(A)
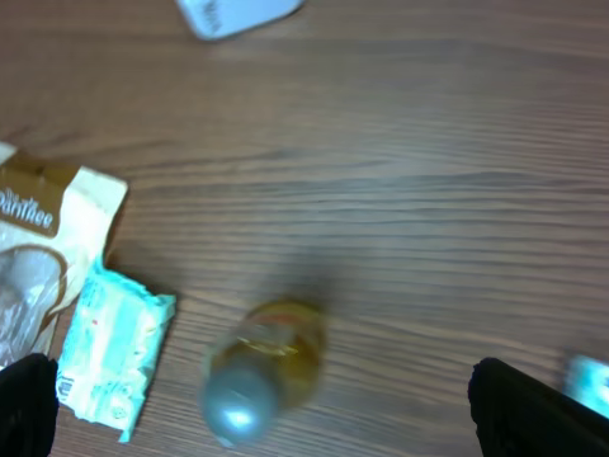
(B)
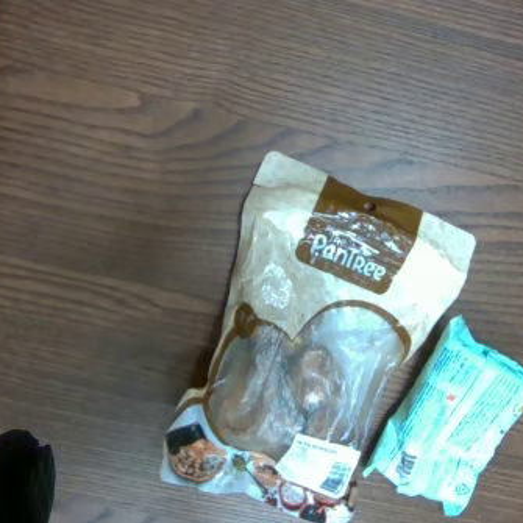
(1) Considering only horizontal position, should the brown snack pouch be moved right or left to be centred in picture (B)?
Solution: left
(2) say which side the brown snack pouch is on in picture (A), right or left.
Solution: left
